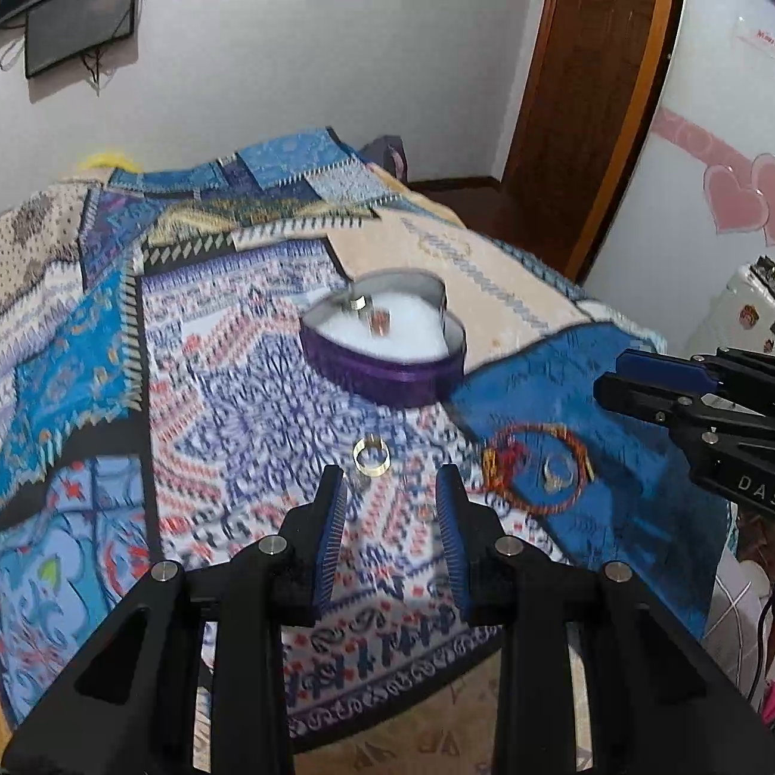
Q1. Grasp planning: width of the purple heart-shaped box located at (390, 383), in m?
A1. 0.097 meters

